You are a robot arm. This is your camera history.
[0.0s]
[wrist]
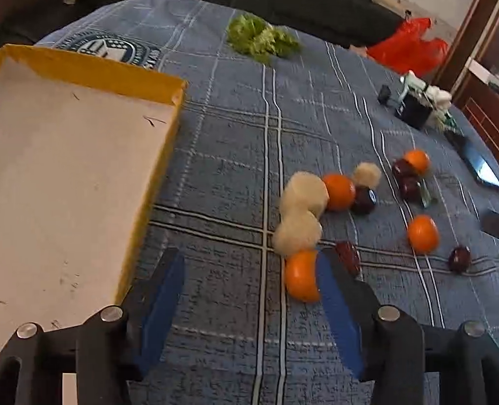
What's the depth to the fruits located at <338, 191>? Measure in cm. 25.3
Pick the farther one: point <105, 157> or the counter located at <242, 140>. counter located at <242, 140>
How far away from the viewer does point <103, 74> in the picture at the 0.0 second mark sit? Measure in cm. 26.2
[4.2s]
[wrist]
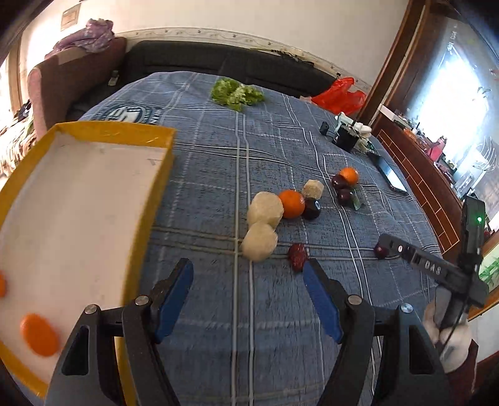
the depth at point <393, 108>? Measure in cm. 97.2
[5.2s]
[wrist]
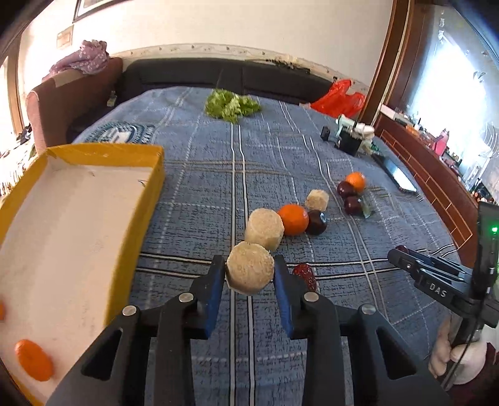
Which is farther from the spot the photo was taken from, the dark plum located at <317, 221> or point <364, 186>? point <364, 186>
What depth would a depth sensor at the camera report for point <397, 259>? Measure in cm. 17.3
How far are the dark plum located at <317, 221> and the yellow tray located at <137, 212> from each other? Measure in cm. 18.1
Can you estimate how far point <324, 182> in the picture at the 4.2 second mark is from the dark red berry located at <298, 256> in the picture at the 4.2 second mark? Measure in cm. 17.1
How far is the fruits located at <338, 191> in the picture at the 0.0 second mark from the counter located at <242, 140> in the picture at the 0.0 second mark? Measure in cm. 10.9
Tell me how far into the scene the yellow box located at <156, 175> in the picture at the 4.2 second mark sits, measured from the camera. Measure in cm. 16.4
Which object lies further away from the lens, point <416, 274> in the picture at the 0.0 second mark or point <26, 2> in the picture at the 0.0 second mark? point <26, 2> in the picture at the 0.0 second mark
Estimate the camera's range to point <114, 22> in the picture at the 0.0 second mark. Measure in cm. 40.8
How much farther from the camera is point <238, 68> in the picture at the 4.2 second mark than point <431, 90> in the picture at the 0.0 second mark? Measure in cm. 67.3
